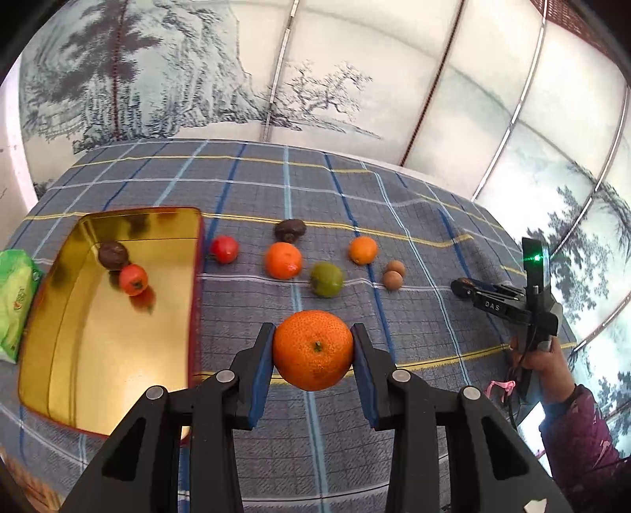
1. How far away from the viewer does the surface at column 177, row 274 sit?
About 9.2 in
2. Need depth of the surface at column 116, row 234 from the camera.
About 9.0 in
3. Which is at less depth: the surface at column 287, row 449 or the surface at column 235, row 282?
The surface at column 287, row 449
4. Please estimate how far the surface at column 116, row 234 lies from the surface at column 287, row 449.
About 11.9 in
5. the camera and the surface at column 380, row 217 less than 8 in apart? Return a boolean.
False
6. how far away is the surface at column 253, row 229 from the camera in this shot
About 12.3 in
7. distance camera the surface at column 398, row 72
About 21.1 in
